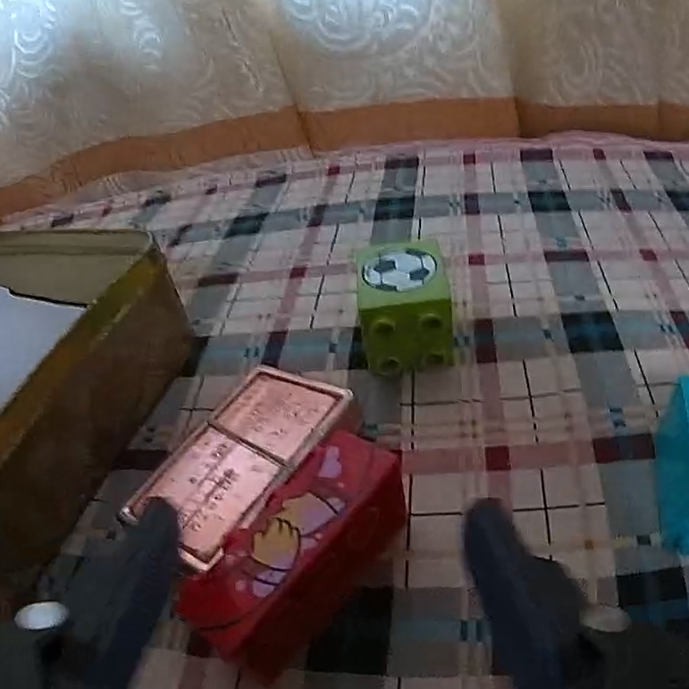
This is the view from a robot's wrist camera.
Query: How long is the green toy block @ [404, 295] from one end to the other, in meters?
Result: 0.047 m
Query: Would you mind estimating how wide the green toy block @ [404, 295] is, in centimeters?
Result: 3.0 cm
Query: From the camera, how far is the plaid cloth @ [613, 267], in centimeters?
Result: 21.6 cm
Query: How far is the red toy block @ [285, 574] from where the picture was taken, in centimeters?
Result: 11.5 cm
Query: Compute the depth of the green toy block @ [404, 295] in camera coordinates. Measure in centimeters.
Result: 18.0 cm
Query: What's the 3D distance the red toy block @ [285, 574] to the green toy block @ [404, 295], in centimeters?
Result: 10.2 cm
